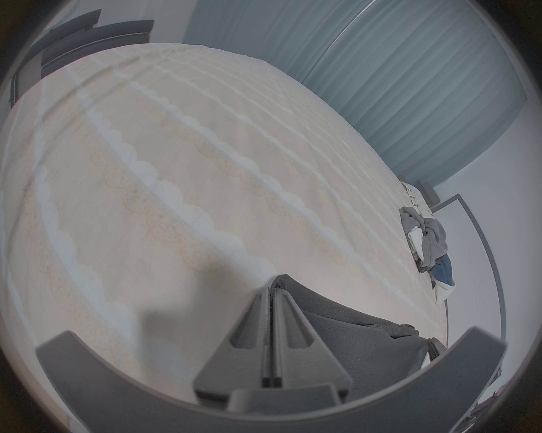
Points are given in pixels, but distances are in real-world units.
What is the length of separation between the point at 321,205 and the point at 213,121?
164 millimetres

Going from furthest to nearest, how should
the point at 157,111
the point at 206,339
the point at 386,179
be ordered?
the point at 386,179
the point at 157,111
the point at 206,339

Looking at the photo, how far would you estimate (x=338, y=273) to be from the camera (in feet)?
0.442

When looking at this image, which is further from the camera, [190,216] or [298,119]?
[298,119]

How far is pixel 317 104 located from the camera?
0.565 meters

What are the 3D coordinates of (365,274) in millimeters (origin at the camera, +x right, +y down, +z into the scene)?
(120, 73, 157)

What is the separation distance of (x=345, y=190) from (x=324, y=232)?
0.399 feet

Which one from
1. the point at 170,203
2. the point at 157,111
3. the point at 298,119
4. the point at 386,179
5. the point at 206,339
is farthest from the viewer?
the point at 386,179

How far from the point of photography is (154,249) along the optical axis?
7.2 cm

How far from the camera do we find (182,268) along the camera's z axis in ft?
0.248

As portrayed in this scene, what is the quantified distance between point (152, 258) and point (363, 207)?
0.293 m

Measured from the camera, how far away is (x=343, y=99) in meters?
0.965

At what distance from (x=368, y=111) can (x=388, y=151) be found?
429 millimetres

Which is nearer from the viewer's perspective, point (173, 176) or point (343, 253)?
point (173, 176)

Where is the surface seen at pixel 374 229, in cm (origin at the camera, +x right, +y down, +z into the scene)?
(18.4, 2.2, 22.5)

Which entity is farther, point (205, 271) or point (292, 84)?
point (292, 84)

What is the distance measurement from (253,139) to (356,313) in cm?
22.5

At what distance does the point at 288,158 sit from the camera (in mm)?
183

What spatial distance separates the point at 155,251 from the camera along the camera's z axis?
72 mm

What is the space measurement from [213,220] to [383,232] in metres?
0.303

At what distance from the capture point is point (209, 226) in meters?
0.096

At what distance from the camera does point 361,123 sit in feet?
3.416

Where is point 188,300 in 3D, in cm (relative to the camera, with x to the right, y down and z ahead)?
(-4.6, 4.7, 6.9)
